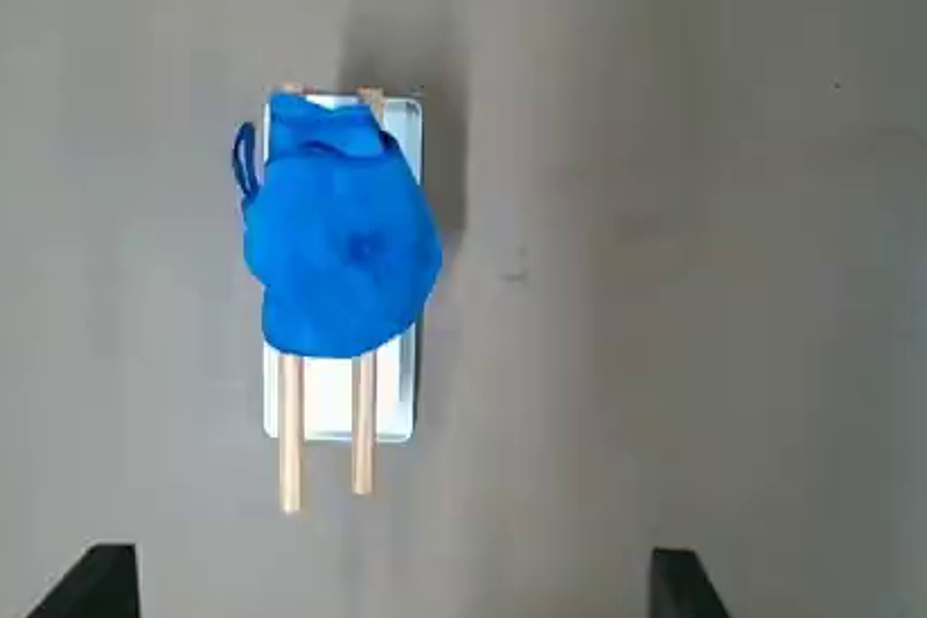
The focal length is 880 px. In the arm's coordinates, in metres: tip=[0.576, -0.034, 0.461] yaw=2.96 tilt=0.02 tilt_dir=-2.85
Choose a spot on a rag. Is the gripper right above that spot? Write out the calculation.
Rag: at (341, 244)
Where the gripper would land: (433, 273)
Gap right in the picture ~ -0.045 m
Gap up in the picture ~ 0.033 m
Picture right, in the arm's axes = (cos(yaw), sin(yaw)) = (cos(2.96), sin(2.96)) = (-0.984, 0.181)
Picture up, in the arm's axes = (-sin(yaw), cos(yaw)) = (-0.181, -0.984)
Move = gap right * picture right + gap up * picture up = -0.045 * (-0.984, 0.181) + 0.033 * (-0.181, -0.984) = (0.038, -0.041) m
Goal = tip + move = (0.576, -0.034) + (0.038, -0.041) = (0.614, -0.075) m
Distance to move = sqrt(0.038**2 + (-0.041)**2) = 0.056 m
Lined up (within 0.02 m)? 0.056 >= 0.02, so no
